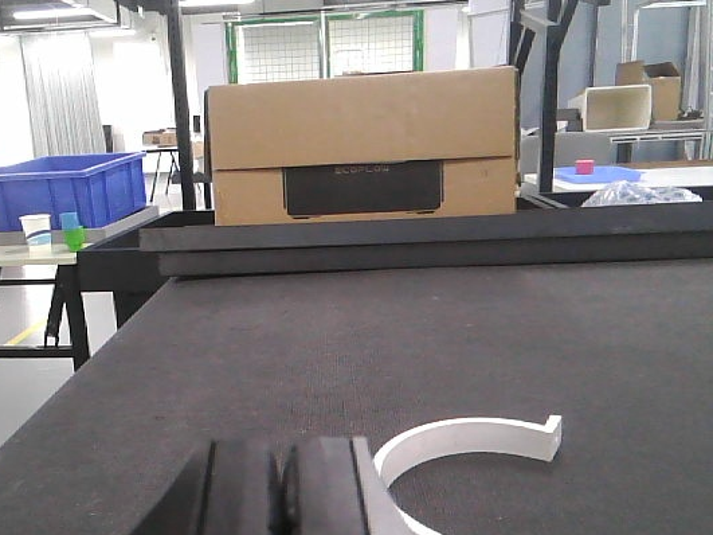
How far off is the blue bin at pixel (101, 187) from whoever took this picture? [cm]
Depth: 167.1 centimetres.
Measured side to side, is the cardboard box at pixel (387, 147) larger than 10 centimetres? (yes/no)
yes
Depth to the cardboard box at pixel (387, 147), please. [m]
Maybe 0.992 metres.
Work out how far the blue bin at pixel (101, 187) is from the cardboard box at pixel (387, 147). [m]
approx 0.905 metres
